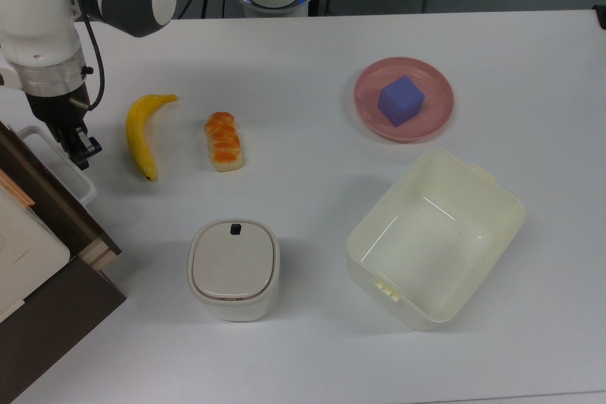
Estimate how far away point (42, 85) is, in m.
0.603
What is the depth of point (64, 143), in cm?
71.8
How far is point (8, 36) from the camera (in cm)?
55.2
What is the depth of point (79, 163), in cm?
76.3
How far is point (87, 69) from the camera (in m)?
0.636
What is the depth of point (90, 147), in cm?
69.8
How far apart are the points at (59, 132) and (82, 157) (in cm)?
4.4
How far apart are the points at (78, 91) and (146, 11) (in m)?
0.150
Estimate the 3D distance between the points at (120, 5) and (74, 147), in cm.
25.0
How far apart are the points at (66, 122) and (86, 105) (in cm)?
3.4
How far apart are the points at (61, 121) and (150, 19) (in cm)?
19.0
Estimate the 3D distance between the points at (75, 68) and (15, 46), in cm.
6.7
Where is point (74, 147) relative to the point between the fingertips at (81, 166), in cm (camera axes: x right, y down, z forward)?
1.6, -2.4, -5.7
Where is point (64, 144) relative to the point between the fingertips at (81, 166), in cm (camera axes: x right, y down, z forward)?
0.9, -2.6, -7.0
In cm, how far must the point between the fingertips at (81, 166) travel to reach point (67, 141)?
8.3
